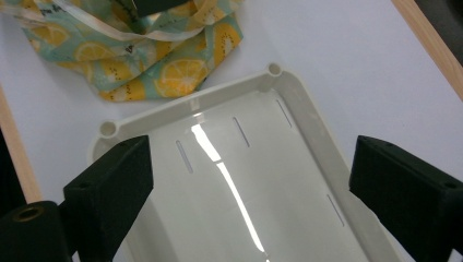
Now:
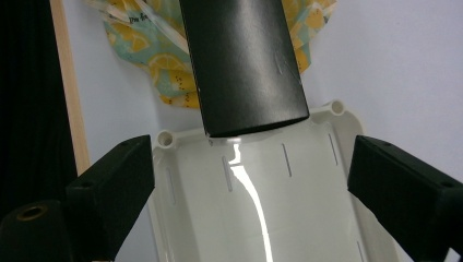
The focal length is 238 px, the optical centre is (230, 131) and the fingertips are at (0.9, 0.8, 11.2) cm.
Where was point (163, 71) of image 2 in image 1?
[94, 65]
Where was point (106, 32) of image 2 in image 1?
[29, 40]
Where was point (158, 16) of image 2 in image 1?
[74, 7]
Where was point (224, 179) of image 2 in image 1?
[181, 161]
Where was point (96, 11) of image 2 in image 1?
[11, 17]
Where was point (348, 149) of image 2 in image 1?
[298, 108]
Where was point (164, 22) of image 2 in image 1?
[80, 11]
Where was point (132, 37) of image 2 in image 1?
[49, 30]
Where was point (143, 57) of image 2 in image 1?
[67, 50]
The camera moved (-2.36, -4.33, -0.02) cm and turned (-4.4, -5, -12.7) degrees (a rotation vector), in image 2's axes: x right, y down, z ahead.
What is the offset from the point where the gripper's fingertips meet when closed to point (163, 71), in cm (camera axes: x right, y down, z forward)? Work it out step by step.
Match in image 1: (94, 65)
Lens distortion: small
Without the rotation = (94, 65) rotated by (4.4, 5, 12.7) degrees = (136, 22)
Shift in y = 22 - 71 = -49 px
Pixels from centre = 22 - 131 = -109 px
Depth = (focal length × move down - pixels from centre × move ahead) / shift = (238 × (-4.33) - (-109) × (-0.02)) / (-49) = (-1030.54 - 2.18) / (-49) = -1032.72 / (-49) = 21.1 cm
Right of the camera = (x - centre x) × depth / focal length = (163 - 230) × 21.1 / 238 = -5.9 cm
Down from the camera = (y - centre y) × depth / focal length = (71 - 131) × 21.1 / 238 = -5.3 cm
Offset = (right, down, depth) - fingertips = (-5.9, -5.3, 21.1) - (0.9, 0.8, 11.2) = (-6.8, -6.1, 9.9) cm
Is that point where the fingertips would close? no
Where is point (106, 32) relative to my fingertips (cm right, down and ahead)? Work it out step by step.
Match in image 1: (29, 40)
Lens distortion: small
Without the rotation = (29, 40) rotated by (4.4, 5, 12.7) degrees = (81, -14)
Shift in y = -14 - 32 = -46 px
Pixels from centre = -14 - 131 = -145 px
Depth = (focal length × move down - pixels from centre × move ahead) / shift = (238 × (-4.33) - (-145) × (-0.02)) / (-46) = (-1030.54 - 2.9) / (-46) = -1033.44 / (-46) = 22.5 cm
Right of the camera ≈ -11.9 cm
Down from the camera ≈ -9.5 cm
Offset = (right, down, depth) - fingertips = (-11.9, -9.5, 22.5) - (0.9, 0.8, 11.2) = (-12.8, -10.3, 11.3) cm
Is that point where the fingertips would close? no
